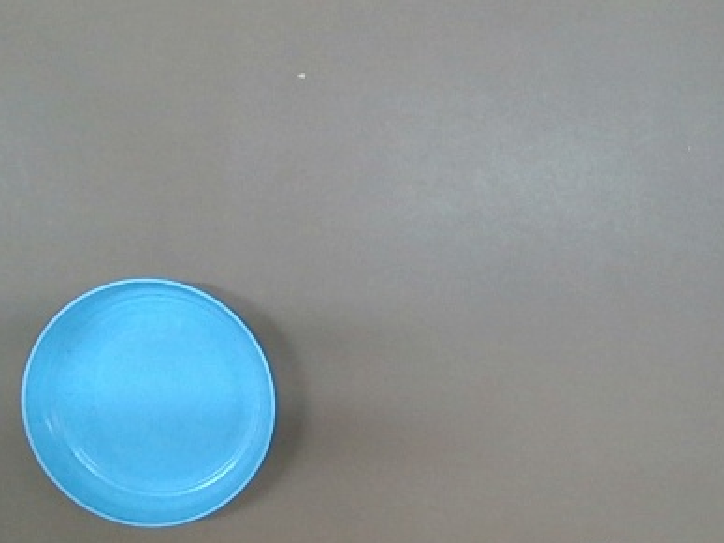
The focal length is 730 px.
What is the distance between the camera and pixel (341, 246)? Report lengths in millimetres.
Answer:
578
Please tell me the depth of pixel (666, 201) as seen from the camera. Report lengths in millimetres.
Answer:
560
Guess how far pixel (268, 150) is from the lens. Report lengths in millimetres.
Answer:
577
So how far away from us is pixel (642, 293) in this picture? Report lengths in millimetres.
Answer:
565
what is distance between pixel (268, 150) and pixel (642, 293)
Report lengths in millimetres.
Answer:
318
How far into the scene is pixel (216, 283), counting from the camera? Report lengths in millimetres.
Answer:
586
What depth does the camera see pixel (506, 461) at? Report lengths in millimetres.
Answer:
581
